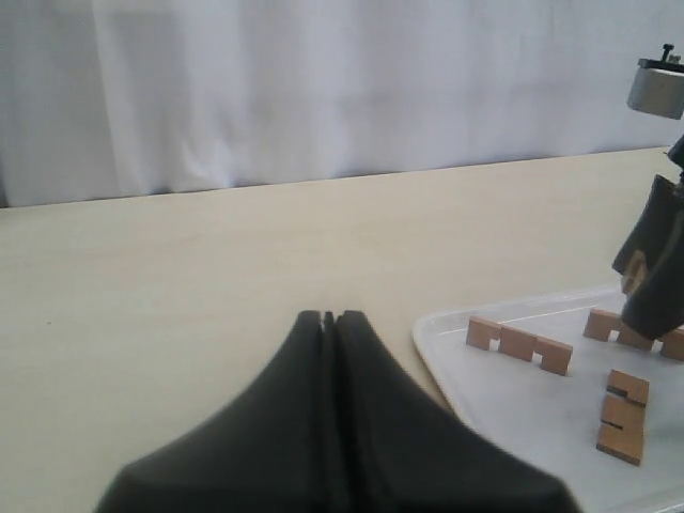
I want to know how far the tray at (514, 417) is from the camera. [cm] Maybe 34.8 centimetres.
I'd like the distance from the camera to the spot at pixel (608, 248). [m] Maybe 0.540 metres.
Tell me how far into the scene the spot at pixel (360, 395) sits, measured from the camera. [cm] It's roughly 8.2 centimetres from the lens.
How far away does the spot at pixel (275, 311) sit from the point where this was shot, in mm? I'd say 458 millimetres.
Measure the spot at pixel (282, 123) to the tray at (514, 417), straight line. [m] approx 0.453 metres
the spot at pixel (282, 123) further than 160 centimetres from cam no
